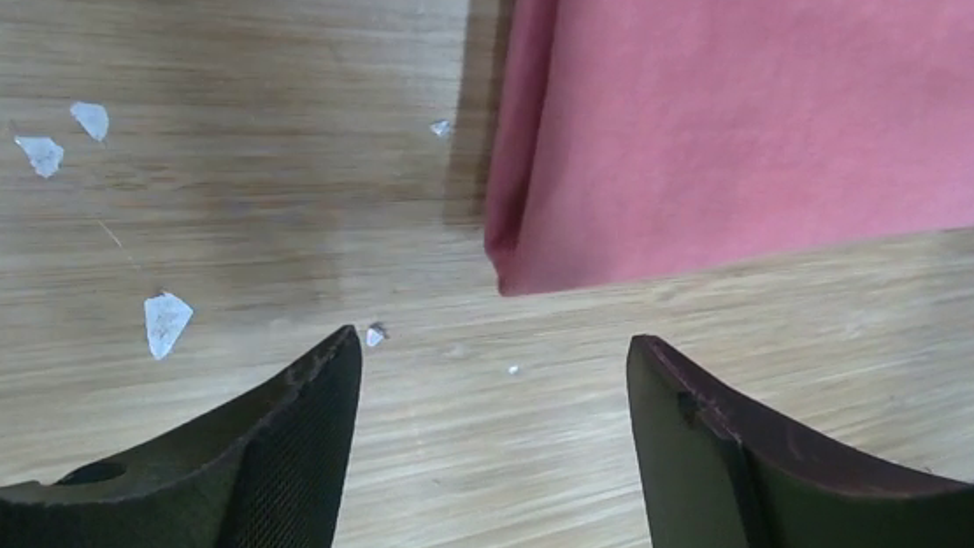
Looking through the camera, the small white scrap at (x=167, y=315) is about 14.4 cm away.
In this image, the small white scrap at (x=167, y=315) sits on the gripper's left.
